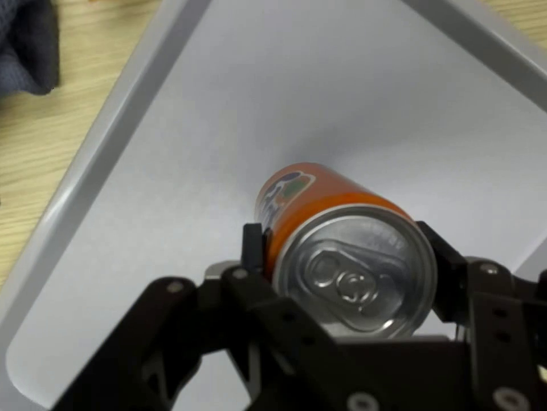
**Question:** Which is the more faraway one, the orange soda can at x=323, y=188 or the spot at pixel x=544, y=230? Answer in a sentence.
**Answer:** Of the orange soda can at x=323, y=188 and the spot at pixel x=544, y=230, the more remote from the camera is the spot at pixel x=544, y=230.

**Question:** How far does the spot at pixel x=380, y=85 lie from the point of view of this shot (centimetres)? No need to be exact. Answer in a sentence.
**Answer:** The range from the camera to the spot at pixel x=380, y=85 is 26 centimetres.

**Question:** From where this photo was taken, how far away is the spot at pixel x=280, y=152 (centimetres)? No need to be exact. Answer in a sentence.
**Answer:** The estimated depth of the spot at pixel x=280, y=152 from the camera is 27 centimetres.

**Question:** Tell me if the spot at pixel x=497, y=77 is beyond 11 centimetres from the camera.
**Answer:** yep

